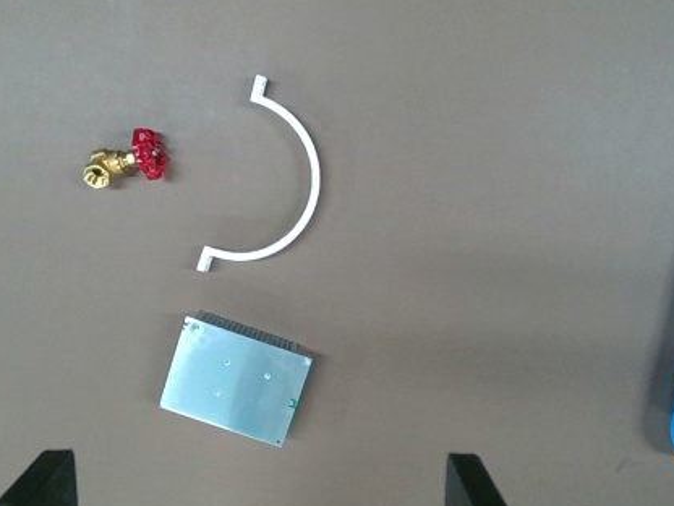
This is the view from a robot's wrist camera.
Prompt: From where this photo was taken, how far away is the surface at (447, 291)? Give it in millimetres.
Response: That's 643 millimetres.

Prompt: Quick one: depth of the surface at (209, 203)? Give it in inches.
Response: I'd estimate 24.7 inches.

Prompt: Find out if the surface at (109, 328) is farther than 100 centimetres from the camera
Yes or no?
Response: no

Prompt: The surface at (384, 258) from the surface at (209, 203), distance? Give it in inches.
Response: Estimated: 7.3 inches.

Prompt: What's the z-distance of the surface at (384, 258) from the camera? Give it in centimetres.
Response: Depth: 63.8 centimetres.

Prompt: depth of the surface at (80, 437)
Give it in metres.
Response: About 0.661 metres.

